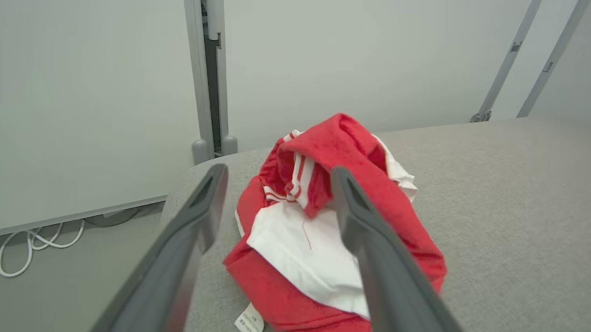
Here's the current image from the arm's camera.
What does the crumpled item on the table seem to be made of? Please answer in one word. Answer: Fabric
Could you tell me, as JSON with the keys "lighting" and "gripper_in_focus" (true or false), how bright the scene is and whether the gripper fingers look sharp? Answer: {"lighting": "bright", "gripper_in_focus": false}
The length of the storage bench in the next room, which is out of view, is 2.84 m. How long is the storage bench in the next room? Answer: The storage bench in the next room is 2.84 m long.
What is the distance between the camera and the clothing @ (327, 237)? Answer in a sentence. Answer: The clothing @ (327, 237) is at a depth of 211 mm.
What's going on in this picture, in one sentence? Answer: Two dark gripper fingers reach toward a crumpled red and white piece of clothing on a grey surface, with pale panels behind it.
